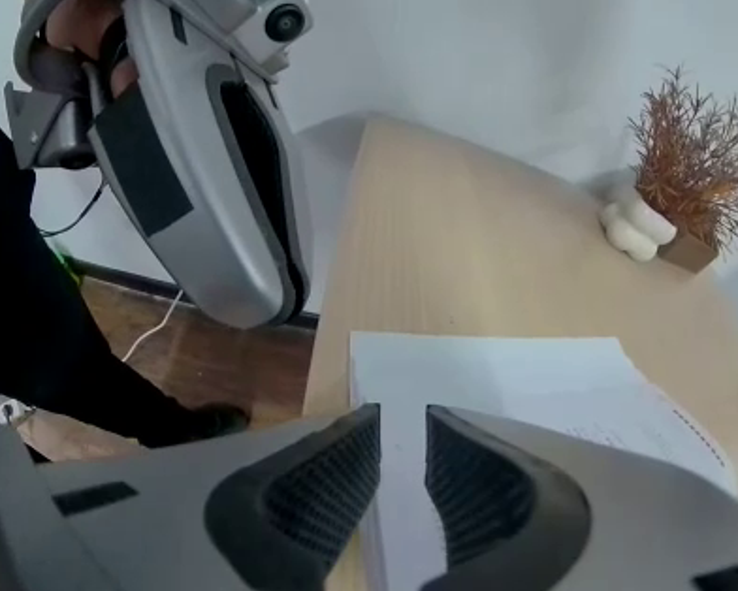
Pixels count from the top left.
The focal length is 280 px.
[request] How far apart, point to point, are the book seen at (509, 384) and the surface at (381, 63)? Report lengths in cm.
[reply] 43.1 centimetres.
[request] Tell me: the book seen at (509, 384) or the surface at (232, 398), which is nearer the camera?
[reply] The book seen at (509, 384).
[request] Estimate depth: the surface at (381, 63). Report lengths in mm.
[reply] 331 millimetres.
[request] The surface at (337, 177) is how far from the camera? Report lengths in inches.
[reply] 19.2 inches.
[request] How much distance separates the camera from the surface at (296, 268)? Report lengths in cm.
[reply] 9.4 centimetres.
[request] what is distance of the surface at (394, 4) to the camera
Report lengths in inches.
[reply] 10.4 inches.
